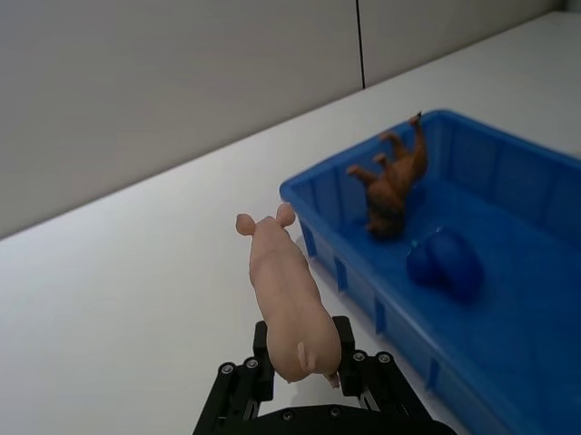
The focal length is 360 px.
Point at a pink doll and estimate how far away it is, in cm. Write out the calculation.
Position in the image: (289, 300)
Endpoints: (259, 308), (319, 292)
Size in pixels = √((319 - 259)² + (308 - 292)²) = 62 px
Real size ≈ 2.7 cm
Depth = focal length × real size / size in pixels = 360 × 2.7 / 62 = 15.7 cm
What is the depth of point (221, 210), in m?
0.385
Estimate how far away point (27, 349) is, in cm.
27.7
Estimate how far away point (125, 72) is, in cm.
40.3
